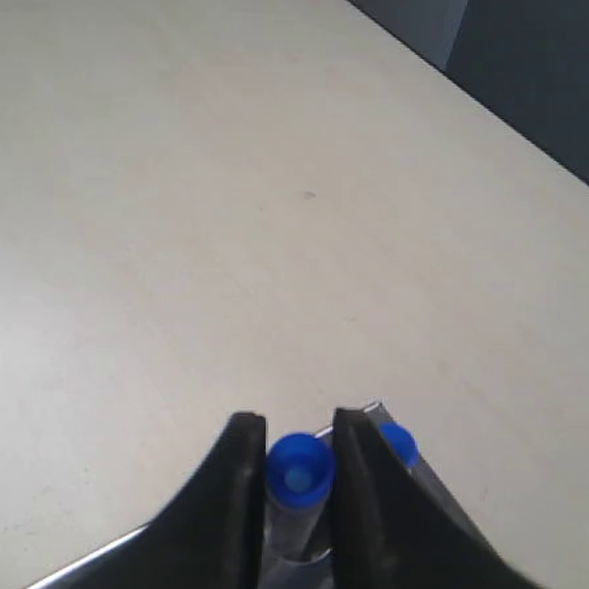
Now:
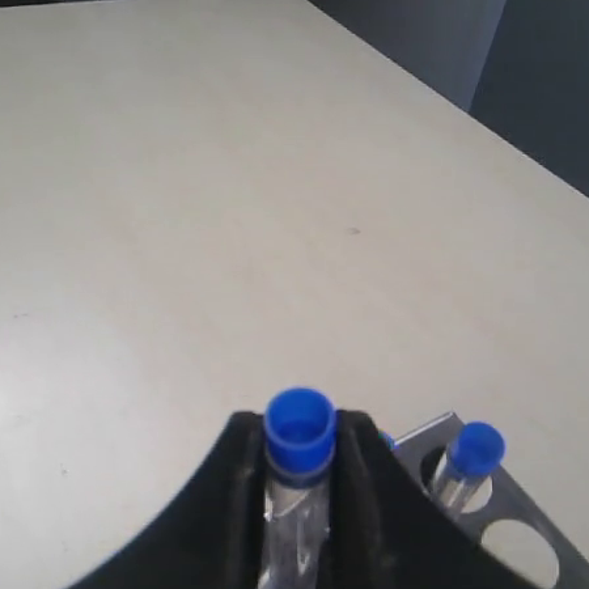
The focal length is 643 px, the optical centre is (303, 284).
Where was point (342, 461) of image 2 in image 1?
on the gripper
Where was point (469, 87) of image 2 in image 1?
[446, 42]
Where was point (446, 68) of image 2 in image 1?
[424, 21]
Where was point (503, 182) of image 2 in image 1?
[469, 148]
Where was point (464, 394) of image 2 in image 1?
[413, 374]
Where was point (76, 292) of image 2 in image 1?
[7, 261]
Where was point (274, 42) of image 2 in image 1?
out of view
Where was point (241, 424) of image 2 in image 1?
on the gripper
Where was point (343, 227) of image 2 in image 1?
[299, 194]
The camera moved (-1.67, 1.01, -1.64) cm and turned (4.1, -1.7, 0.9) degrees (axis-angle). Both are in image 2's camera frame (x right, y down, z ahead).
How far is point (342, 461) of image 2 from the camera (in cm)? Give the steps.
Same point in image 1: it moves with the camera, so can't triangulate
Estimated depth ~ 9.8 cm
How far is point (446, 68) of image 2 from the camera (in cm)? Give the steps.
Same point in image 1: (424, 21)
Lens distortion: small
Without the rotation = (424, 21) rotated by (-4.1, 1.7, -0.9) degrees = (437, 70)
Parallax in x = 437 - 446 = -9 px, too small to triangulate
Estimated depth ~ 98.2 cm
